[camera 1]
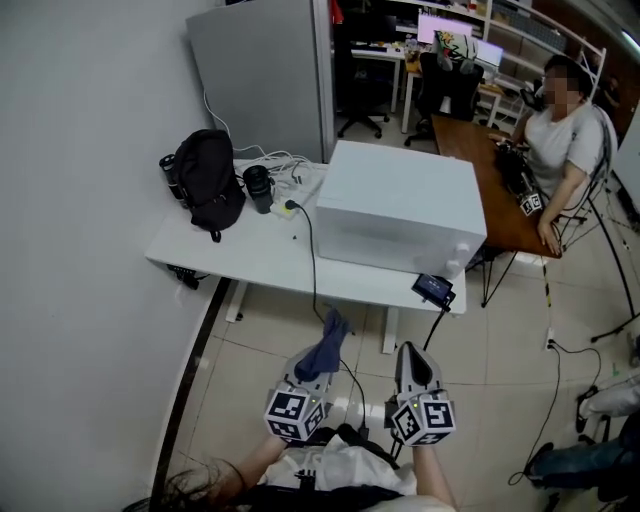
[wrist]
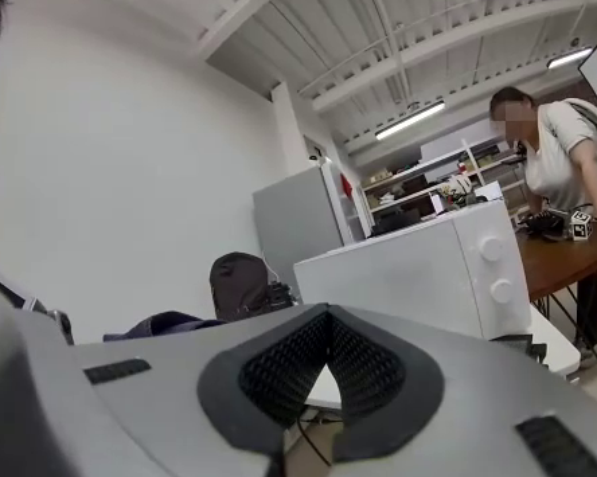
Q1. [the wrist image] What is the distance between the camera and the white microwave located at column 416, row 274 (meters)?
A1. 0.33 m

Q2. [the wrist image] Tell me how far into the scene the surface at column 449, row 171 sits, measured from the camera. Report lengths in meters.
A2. 3.00 m

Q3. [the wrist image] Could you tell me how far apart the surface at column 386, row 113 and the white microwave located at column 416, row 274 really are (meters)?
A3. 3.59 m

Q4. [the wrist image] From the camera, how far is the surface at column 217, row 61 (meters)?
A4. 1.43 m

